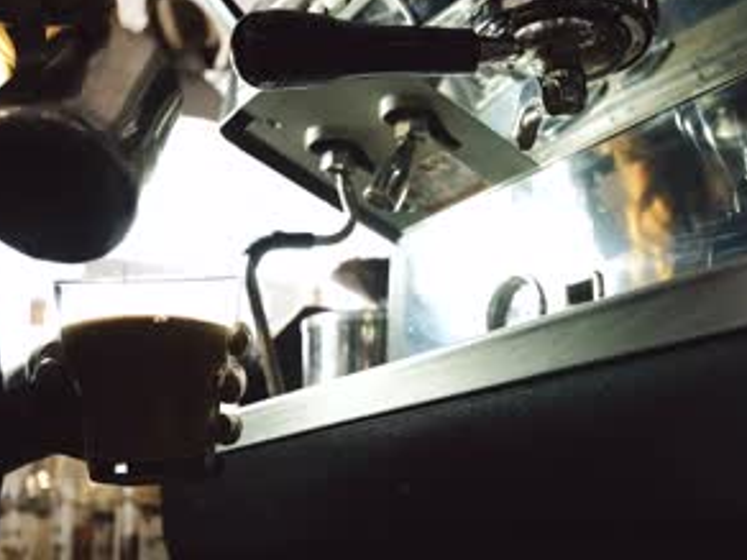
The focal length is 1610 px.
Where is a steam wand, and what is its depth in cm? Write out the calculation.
Pixel: (298, 241)
Endpoints: (267, 389), (346, 144)
Size in pixels = sqrt((346 - 267)^2 + (389 - 144)^2) = 257 px
Physical size: about 17.4 cm
Distance = focal length * physical size / size in pixels = 1610 * 17.4 / 257 = 109.0 cm
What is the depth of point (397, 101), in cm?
103.2
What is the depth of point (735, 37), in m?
0.961
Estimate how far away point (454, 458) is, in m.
0.878
